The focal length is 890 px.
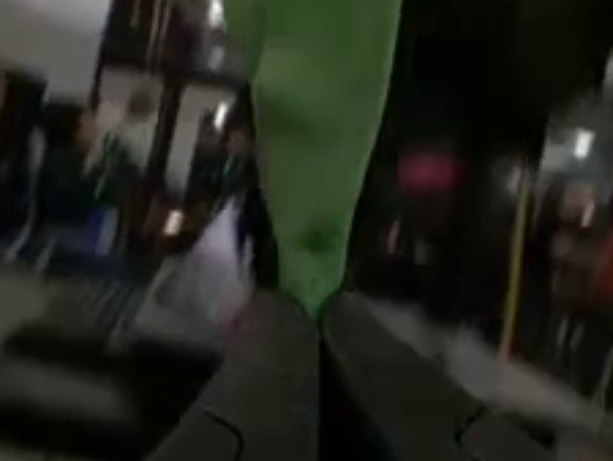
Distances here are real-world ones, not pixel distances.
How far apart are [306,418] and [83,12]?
5.18 metres

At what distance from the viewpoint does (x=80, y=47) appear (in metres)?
4.92

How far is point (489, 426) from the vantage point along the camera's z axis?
0.07m

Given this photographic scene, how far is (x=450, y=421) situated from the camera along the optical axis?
7.4cm

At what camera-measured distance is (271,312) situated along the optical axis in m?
0.10

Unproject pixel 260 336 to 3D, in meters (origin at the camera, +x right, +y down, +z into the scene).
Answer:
(-0.005, 0.011, 0.091)

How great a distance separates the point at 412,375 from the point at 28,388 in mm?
763

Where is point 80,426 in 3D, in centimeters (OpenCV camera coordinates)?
(-19.7, 16.9, 76.0)

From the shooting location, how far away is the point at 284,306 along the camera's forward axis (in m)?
0.10

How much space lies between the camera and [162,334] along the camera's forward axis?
2.859ft

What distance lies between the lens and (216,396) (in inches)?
3.02

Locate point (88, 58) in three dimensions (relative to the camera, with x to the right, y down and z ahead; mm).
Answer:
(-1255, -984, 4928)

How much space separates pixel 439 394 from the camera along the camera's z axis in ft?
0.26

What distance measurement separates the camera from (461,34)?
0.26 m
